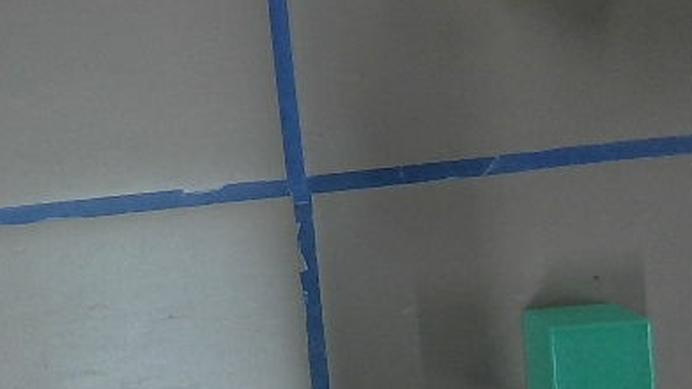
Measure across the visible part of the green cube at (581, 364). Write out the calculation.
Physical size ≈ 6.0 cm
Edges: (528, 368), (652, 359)
Size in pixels = √((652 − 528)² + (368 − 359)²) = 124 px
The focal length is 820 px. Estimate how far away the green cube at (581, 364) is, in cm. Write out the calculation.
Distance = focal length × physical size / size in pixels = 820 × 6.0 / 124 = 39.7 cm
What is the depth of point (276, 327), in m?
0.455
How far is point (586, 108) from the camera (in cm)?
43.7
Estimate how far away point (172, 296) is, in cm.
45.6
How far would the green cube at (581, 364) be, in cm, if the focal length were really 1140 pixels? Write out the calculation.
Distance = focal length × physical size / size in pixels = 1140 × 6.0 / 124 = 55.2 cm
